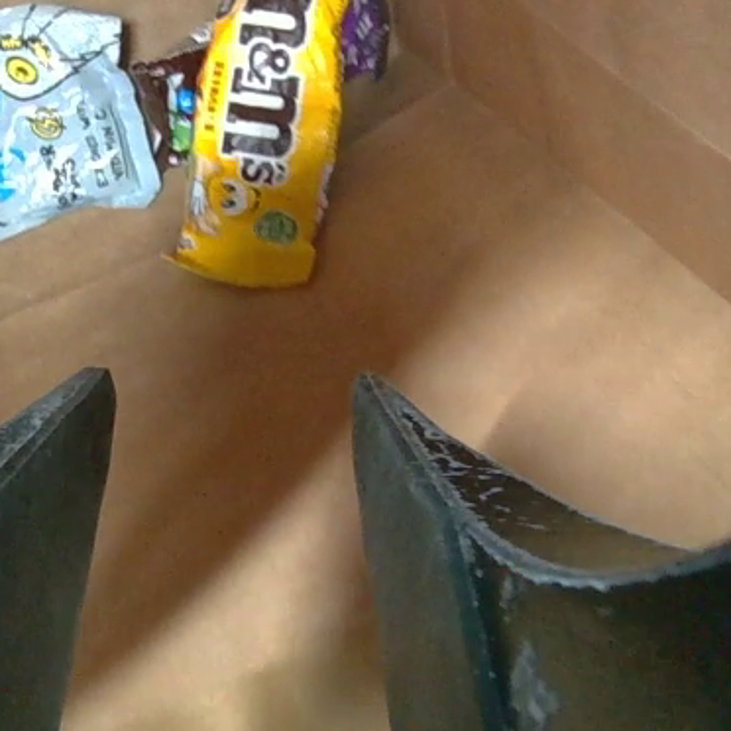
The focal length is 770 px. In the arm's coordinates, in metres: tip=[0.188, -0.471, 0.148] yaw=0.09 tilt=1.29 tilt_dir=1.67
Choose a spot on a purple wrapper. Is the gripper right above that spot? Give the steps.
Purple wrapper: pixel (364, 16)
Where the gripper would land: (284, 476)
Gap right in the image ≈ 0.032 m
Gap up in the image ≈ 0.178 m
Image right, in the arm's axes = (cos(yaw), sin(yaw)) = (cos(0.09), sin(0.09)) = (0.996, 0.090)
Image up, in the arm's axes = (-sin(yaw), cos(yaw)) = (-0.090, 0.996)
Move = gap right × image right + gap up × image up = 0.032 × (0.996, 0.090) + 0.178 × (-0.090, 0.996) = (0.016, 0.180) m
Target = tip + move = (0.188, -0.471) + (0.016, 0.180) = (0.204, -0.291) m
Length of the move = √(0.016² + 0.180²) = 0.181 m
Lined up (within 0.02 m)? 0.181 ≥ 0.02, so no
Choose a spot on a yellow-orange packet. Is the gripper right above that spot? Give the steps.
Yellow-orange packet: pixel (260, 138)
Where the gripper would land: (284, 476)
Gap right in the image ≈ -0.008 m
Gap up in the image ≈ 0.122 m
Image right, in the arm's axes = (cos(yaw), sin(yaw)) = (cos(0.09), sin(0.09)) = (0.996, 0.090)
Image up, in the arm's axes = (-sin(yaw), cos(yaw)) = (-0.090, 0.996)
Move = gap right × image right + gap up × image up = -0.008 × (0.996, 0.090) + 0.122 × (-0.090, 0.996) = (-0.019, 0.121) m
Target = tip + move = (0.188, -0.471) + (-0.019, 0.121) = (0.169, -0.350) m
Length of the move = √((-0.019)² + 0.121²) = 0.122 m
Lined up (within 0.02 m)? 0.122 ≥ 0.02, so no
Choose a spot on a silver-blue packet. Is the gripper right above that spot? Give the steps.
Silver-blue packet: pixel (8, 128)
Where the gripper would land: (284, 476)
Gap right in the image ≈ -0.106 m
Gap up in the image ≈ 0.139 m
Image right, in the arm's axes = (cos(yaw), sin(yaw)) = (cos(0.09), sin(0.09)) = (0.996, 0.090)
Image up, in the arm's axes = (-sin(yaw), cos(yaw)) = (-0.090, 0.996)
Move = gap right × image right + gap up × image up = -0.106 × (0.996, 0.090) + 0.139 × (-0.090, 0.996) = (-0.118, 0.129) m
Target = tip + move = (0.188, -0.471) + (-0.118, 0.129) = (0.070, -0.342) m
Length of the move = √((-0.118)² + 0.129²) = 0.175 m
Lined up (within 0.02 m)? 0.175 ≥ 0.02, so no
